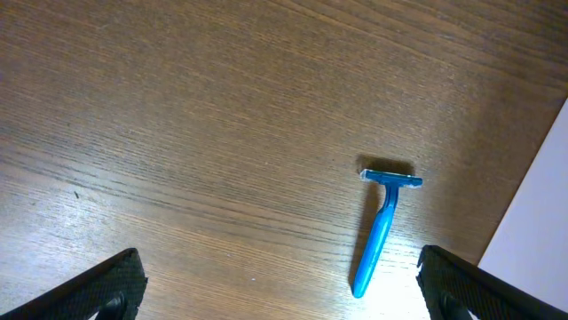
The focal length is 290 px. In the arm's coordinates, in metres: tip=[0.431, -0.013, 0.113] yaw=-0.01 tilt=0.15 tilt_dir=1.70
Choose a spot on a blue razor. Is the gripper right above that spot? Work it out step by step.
Blue razor: at (393, 180)
Going straight down, the gripper lands at: (287, 157)
Gap right in the picture ≈ 0.075 m
Gap up in the picture ≈ -0.012 m
Picture right, in the arm's axes = (cos(yaw), sin(yaw)) = (cos(-0.01), sin(-0.01)) = (1.000, -0.010)
Picture up, in the arm's axes = (-sin(yaw), cos(yaw)) = (0.010, 1.000)
Move = gap right · picture right + gap up · picture up = 0.075 · (1.000, -0.010) + (-0.012) · (0.010, 1.000) = (0.075, -0.013) m
Goal = tip + move = (0.431, -0.013) + (0.075, -0.013) = (0.506, -0.026) m
Distance to move = √(0.075² + (-0.013)²) = 0.076 m
Lined up (within 0.02 m)? 0.076 ≥ 0.02, so no
